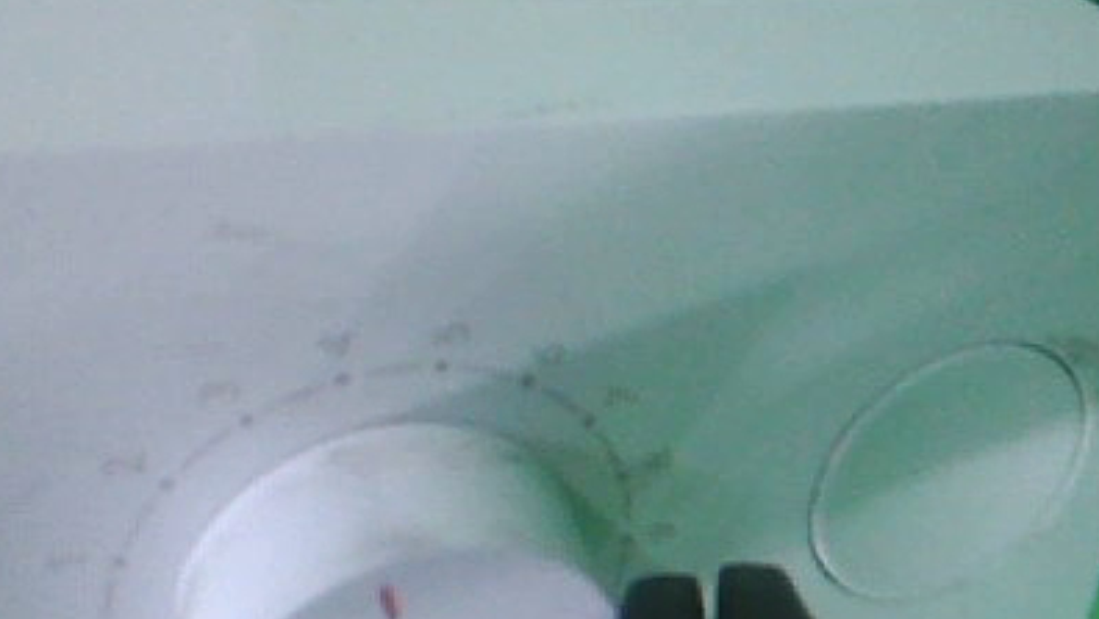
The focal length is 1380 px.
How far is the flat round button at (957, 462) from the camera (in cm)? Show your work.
Actual span: about 3.3 cm
Edges: (819, 564), (1074, 377)
Apparent span = sqrt((1074 - 819)^2 + (564 - 377)^2) = 316 px
Distance = focal length * actual span / apparent span = 1380 * 3.3 / 316 = 14.4 cm
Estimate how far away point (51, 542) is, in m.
0.11
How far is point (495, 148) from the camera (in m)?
0.11
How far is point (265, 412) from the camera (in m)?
0.11
